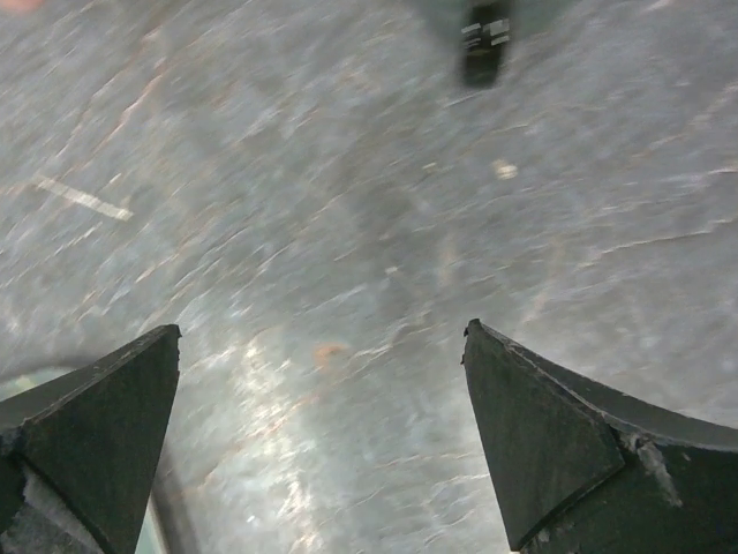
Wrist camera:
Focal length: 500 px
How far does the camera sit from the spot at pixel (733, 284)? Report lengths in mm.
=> 230 mm
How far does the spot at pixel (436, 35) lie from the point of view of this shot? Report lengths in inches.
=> 9.7 in
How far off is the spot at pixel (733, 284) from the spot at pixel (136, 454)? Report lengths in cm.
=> 24.6 cm
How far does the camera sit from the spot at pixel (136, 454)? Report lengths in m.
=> 0.110 m
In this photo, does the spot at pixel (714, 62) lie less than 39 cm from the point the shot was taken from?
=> yes
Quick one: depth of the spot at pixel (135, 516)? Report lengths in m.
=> 0.110 m
